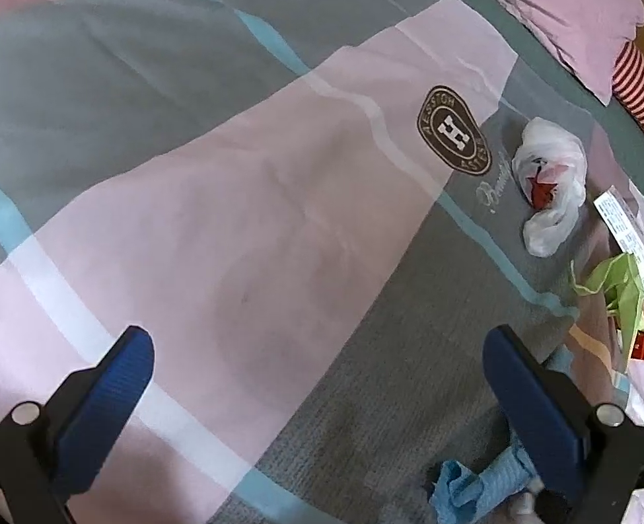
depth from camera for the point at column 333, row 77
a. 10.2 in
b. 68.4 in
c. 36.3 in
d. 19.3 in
a.
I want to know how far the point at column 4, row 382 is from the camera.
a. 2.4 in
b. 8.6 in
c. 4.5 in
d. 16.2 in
c.
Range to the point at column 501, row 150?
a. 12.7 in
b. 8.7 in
a.
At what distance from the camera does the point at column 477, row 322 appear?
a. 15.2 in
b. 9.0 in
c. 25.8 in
b.
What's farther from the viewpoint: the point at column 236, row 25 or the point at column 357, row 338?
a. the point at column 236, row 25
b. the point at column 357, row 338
a.
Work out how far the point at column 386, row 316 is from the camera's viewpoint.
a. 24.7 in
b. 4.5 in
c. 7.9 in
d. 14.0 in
c.
